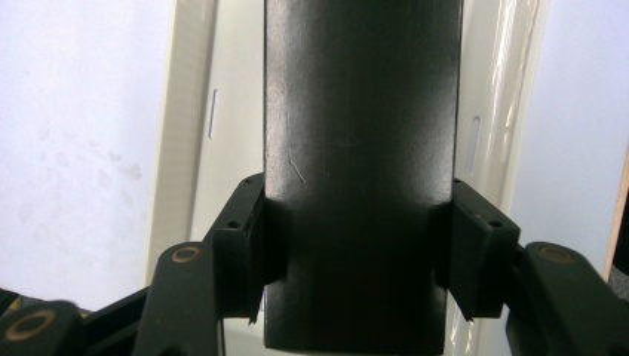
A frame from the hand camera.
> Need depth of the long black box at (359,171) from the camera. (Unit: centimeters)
8.0 cm
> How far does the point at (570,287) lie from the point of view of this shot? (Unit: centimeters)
5.6 cm
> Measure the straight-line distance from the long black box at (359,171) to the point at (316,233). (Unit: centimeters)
1.9 cm
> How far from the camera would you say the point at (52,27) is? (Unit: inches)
10.2 in
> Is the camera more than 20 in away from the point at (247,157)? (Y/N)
N
